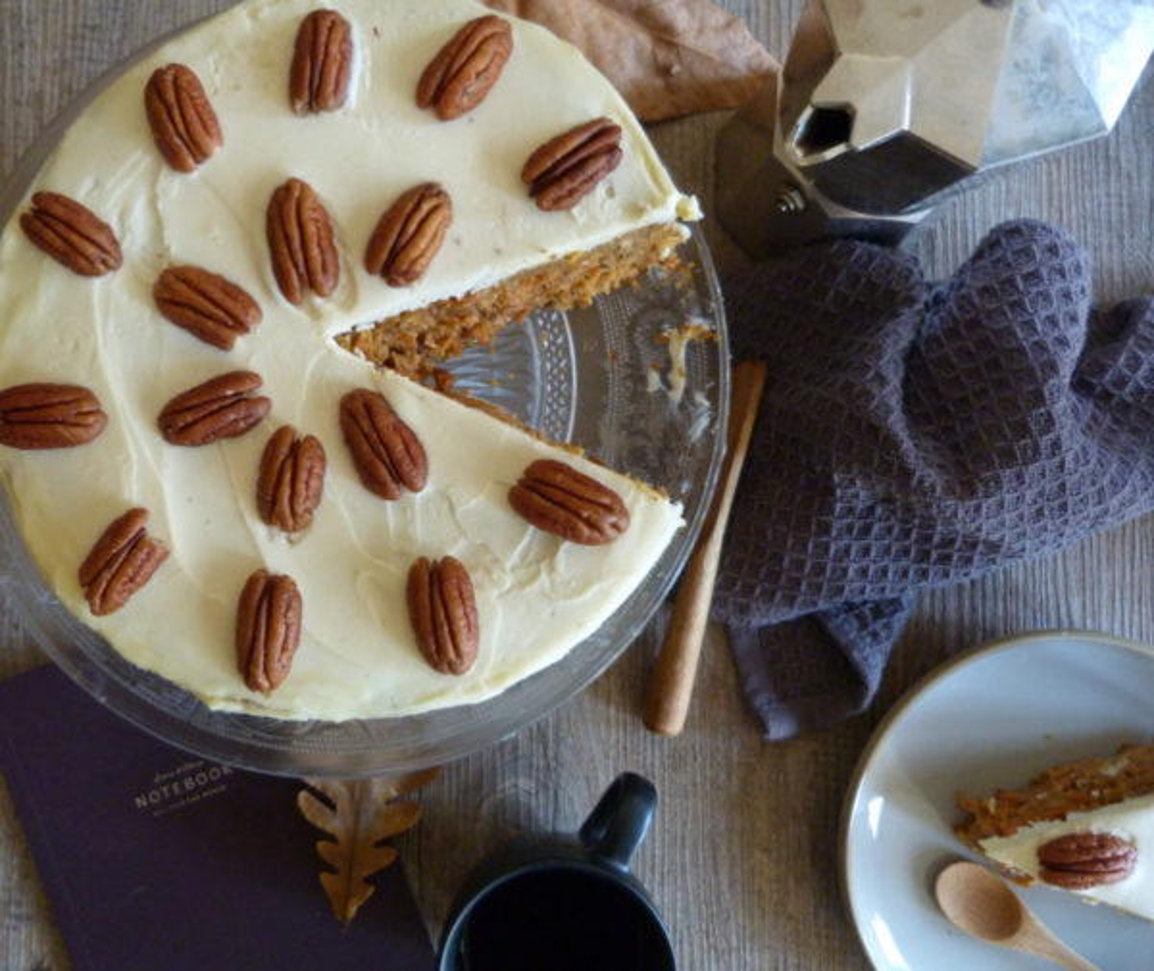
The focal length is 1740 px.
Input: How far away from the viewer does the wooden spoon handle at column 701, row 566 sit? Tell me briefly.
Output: 55.8 cm or so.
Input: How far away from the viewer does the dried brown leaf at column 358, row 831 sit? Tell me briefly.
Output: 56.3 cm or so.
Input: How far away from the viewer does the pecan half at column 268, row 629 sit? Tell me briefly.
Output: 48.4 cm or so.
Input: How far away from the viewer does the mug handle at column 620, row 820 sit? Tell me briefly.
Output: 53.3 cm or so.
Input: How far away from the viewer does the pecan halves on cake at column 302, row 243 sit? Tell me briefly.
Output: 49.5 cm or so.
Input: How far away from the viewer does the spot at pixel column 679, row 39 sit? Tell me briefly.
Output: 58.4 cm or so.
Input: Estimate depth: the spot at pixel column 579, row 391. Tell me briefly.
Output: Depth: 56.6 cm.
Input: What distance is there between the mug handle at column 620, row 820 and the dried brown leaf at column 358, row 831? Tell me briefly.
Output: Close to 9.0 cm.
